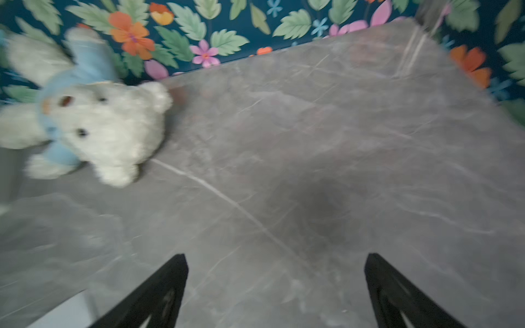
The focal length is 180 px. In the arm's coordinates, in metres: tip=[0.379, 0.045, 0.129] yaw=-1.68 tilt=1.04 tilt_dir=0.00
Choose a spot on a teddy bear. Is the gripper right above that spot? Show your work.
Teddy bear: at (99, 119)
Where the gripper would land: (292, 275)
Error right in the picture: about -0.232 m
Error up in the picture: about 0.159 m
Picture right, in the arm's axes = (cos(yaw), sin(yaw)) = (cos(-1.68), sin(-1.68)) = (-0.109, -0.994)
Picture up, in the arm's axes = (-sin(yaw), cos(yaw)) = (0.994, -0.109)
Move = error right * picture right + error up * picture up = -0.232 * (-0.109, -0.994) + 0.159 * (0.994, -0.109) = (0.183, 0.213) m
Goal = tip + move = (0.379, 0.045) + (0.183, 0.213) = (0.562, 0.258) m
Distance to move = sqrt(0.183^2 + 0.213^2) = 0.281 m
Lined up (within 0.02 m)? 0.281 >= 0.02, so no
